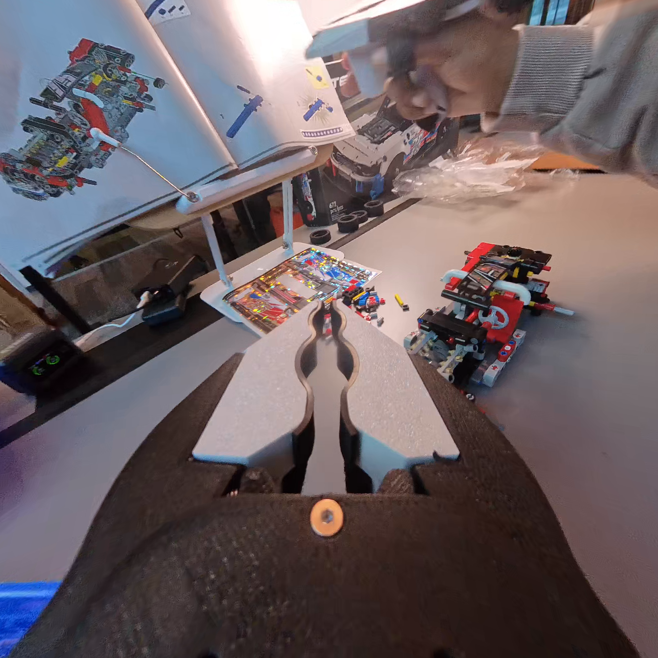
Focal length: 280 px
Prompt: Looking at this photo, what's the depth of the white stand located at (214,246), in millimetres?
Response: 393

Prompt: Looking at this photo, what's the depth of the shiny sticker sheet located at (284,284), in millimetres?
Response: 437

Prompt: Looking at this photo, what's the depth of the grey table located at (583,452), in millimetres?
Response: 191

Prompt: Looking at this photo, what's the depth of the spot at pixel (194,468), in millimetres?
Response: 62

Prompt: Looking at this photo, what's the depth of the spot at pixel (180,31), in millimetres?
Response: 295

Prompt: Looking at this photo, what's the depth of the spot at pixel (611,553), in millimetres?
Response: 152

